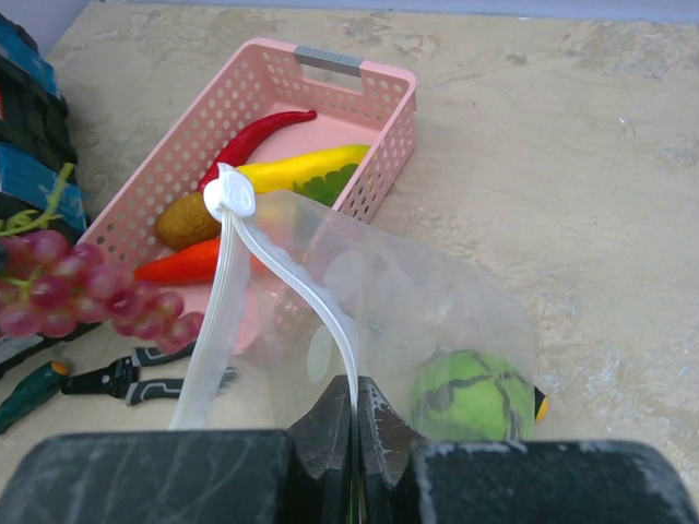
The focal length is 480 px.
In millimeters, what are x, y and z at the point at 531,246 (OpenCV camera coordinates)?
(163, -14, 419)

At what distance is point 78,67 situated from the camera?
0.715 m

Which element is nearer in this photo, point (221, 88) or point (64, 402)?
point (64, 402)

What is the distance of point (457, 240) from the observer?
0.440m

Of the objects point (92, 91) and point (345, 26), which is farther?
point (92, 91)

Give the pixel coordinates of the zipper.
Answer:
(310, 296)

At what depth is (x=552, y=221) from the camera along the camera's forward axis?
42.6 cm

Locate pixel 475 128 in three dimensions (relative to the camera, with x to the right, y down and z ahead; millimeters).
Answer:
(132, -140, 494)

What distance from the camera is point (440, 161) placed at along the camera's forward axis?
0.484 metres

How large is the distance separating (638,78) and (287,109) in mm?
380

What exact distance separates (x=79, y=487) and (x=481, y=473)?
0.027 metres

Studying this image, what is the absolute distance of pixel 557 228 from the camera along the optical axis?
42.2cm

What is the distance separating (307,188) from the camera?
421 millimetres

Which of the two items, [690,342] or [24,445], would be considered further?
[24,445]

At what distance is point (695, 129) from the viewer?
435 mm

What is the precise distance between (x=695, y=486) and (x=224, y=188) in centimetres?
36.6

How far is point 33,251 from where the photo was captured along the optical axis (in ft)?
0.802

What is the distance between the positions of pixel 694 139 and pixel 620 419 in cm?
27.6
